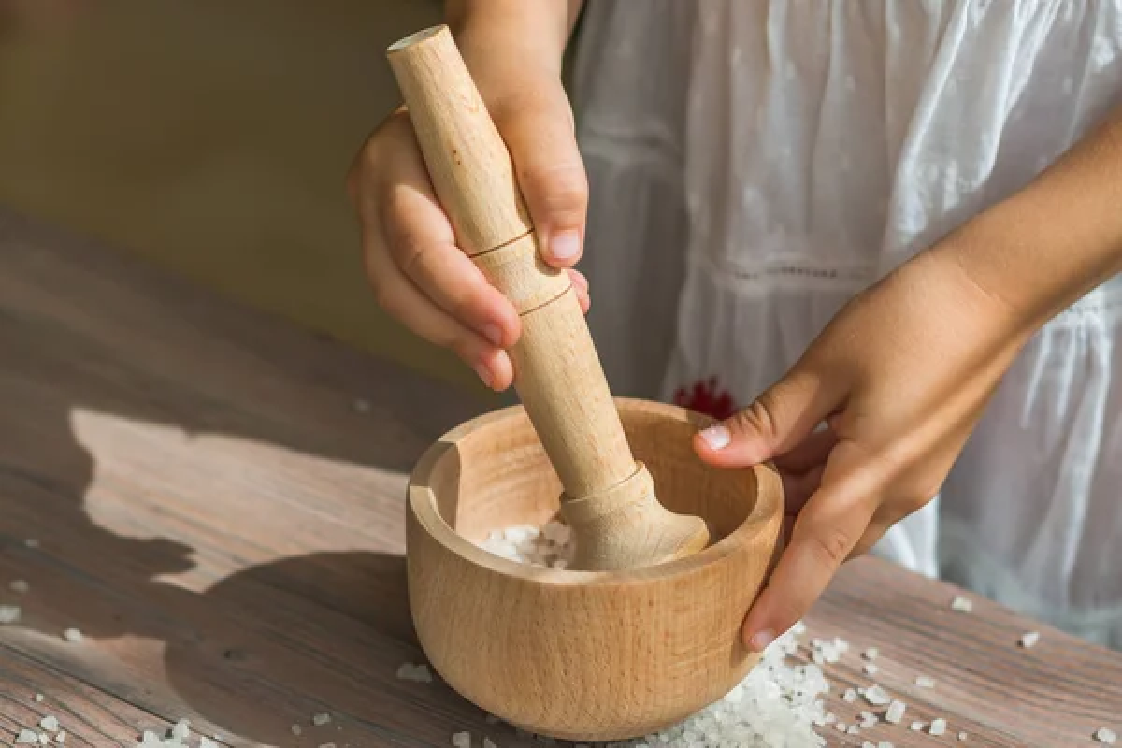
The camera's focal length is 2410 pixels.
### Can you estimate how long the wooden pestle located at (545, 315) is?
16.9 cm

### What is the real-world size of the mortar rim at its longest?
10.6 cm

